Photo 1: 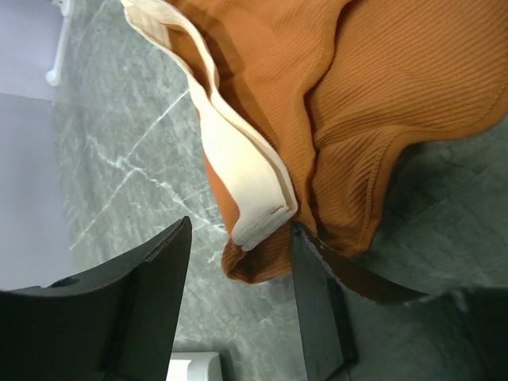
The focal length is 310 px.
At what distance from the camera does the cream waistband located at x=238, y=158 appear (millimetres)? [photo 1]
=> The z-distance from the camera to the cream waistband located at x=238, y=158 is 160 mm.
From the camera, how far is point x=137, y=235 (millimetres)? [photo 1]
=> Looking through the camera, point x=137, y=235 is about 309 mm away.
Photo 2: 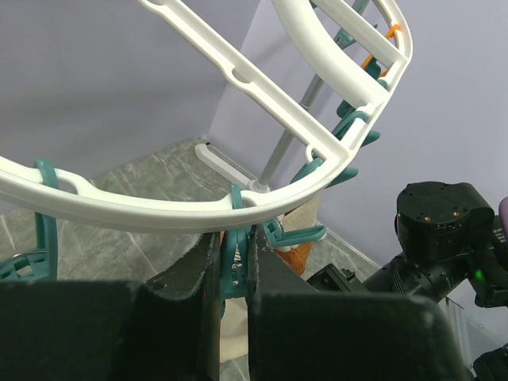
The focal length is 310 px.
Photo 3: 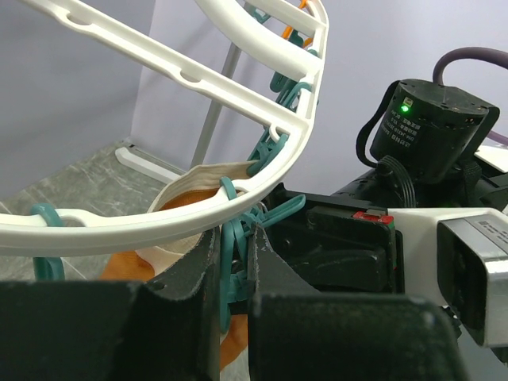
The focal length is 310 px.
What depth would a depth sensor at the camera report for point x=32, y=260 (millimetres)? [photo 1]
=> Along the camera's viewing axis, point x=32, y=260 is 494 mm out.
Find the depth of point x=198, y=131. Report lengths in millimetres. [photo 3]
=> Measured from the camera, point x=198, y=131 is 805 mm away.
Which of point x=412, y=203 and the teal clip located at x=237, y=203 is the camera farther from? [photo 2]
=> When point x=412, y=203 and the teal clip located at x=237, y=203 are compared by camera distance, the farther is point x=412, y=203.
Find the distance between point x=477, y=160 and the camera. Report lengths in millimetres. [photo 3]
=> Judging by eye, point x=477, y=160 is 274 mm from the camera.
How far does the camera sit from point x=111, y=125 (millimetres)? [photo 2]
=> Point x=111, y=125 appears at a camera distance of 542 mm.
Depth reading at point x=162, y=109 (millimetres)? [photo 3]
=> The picture puts point x=162, y=109 at a depth of 799 mm.
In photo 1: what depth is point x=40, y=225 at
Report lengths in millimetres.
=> The distance from the camera to point x=40, y=225 is 534 mm.
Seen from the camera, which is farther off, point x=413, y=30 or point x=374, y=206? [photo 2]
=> Checking point x=413, y=30 against point x=374, y=206, the farther from the camera turns out to be point x=374, y=206.
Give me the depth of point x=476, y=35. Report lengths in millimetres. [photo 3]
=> The camera sees point x=476, y=35 at a depth of 575 mm.
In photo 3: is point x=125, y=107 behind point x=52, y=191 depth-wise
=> yes
